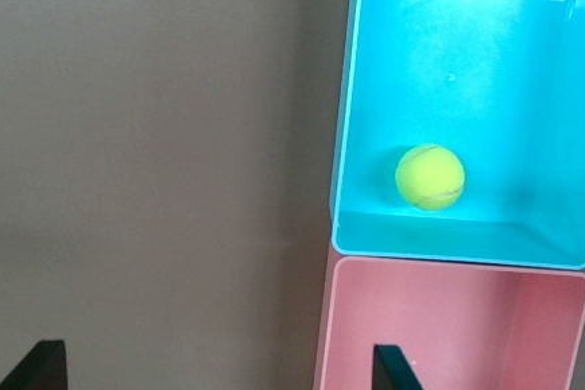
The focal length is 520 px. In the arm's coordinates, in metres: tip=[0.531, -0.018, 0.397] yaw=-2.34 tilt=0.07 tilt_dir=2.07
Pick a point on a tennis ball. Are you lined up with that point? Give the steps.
Tennis ball: at (430, 173)
Spot straight below the gripper: (252, 153)
Gap right in the picture ~ 0.171 m
Gap up in the picture ~ -0.011 m
Picture right, in the arm's axes = (cos(yaw), sin(yaw)) = (cos(-2.34), sin(-2.34)) = (-0.696, -0.718)
Picture up, in the arm's axes = (-sin(yaw), cos(yaw)) = (0.718, -0.696)
Move = gap right * picture right + gap up * picture up = 0.171 * (-0.696, -0.718) + (-0.011) * (0.718, -0.696) = (-0.127, -0.115) m
New position = tip + move = (0.531, -0.018) + (-0.127, -0.115) = (0.404, -0.133) m
Distance to move = sqrt((-0.127)**2 + (-0.115)**2) = 0.171 m
Lined up (within 0.02 m)? 0.171 >= 0.02, so no
